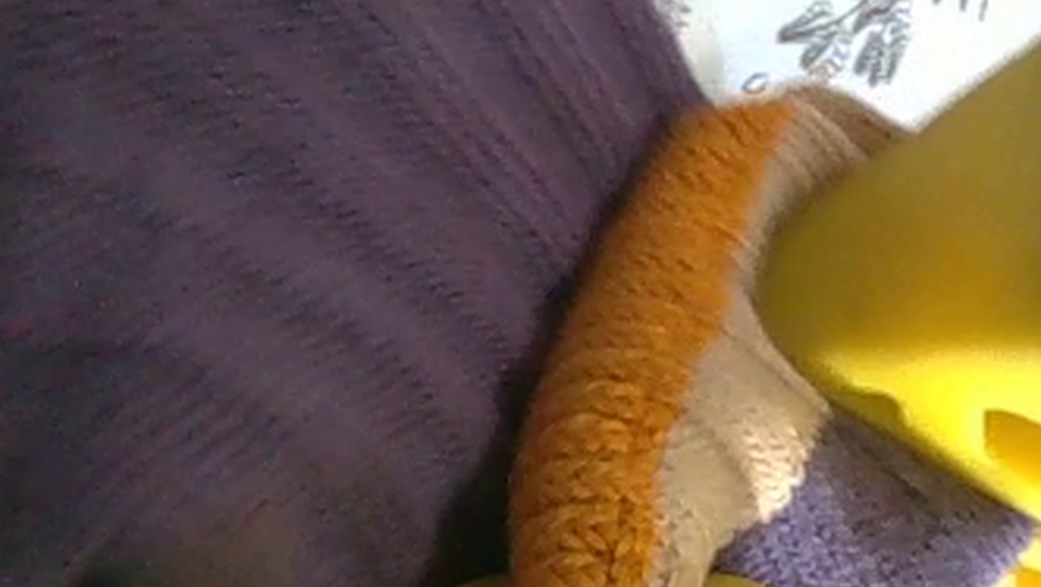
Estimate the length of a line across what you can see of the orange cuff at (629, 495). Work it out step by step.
Real span ≈ 1.7 cm
Endpoints: (519, 456), (737, 534)
Span in the image = √((737 − 519)² + (534 − 456)²) = 232 px
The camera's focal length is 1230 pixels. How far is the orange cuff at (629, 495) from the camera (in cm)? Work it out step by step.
Depth = focal length × real span ÷ span in the image = 1230 × 1.7 ÷ 232 = 9.0 cm
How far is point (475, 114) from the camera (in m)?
0.10
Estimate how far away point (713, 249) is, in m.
0.10
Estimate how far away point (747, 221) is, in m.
0.10
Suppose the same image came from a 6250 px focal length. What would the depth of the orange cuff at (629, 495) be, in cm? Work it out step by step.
Depth = focal length × real span ÷ span in the image = 6250 × 1.7 ÷ 232 = 45.8 cm
